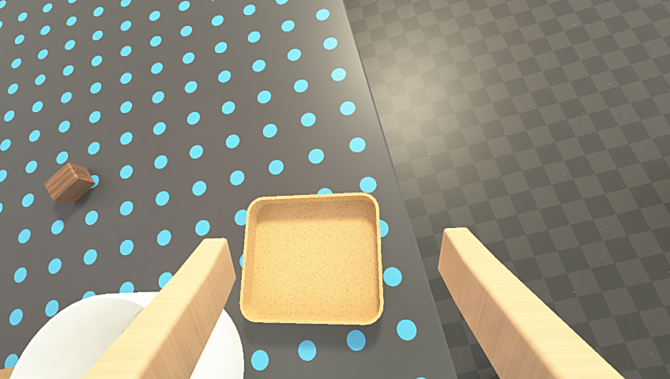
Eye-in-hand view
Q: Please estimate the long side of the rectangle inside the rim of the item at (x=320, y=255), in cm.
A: Approximately 11 cm
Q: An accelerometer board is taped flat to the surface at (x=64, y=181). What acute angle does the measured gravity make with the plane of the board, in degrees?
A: Approximately 89 degrees
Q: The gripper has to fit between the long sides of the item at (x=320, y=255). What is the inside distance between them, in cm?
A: Approximately 10 cm
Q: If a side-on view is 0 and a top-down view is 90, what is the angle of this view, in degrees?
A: Approximately 72 degrees
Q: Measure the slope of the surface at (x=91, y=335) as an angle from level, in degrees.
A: Approximately 87 degrees
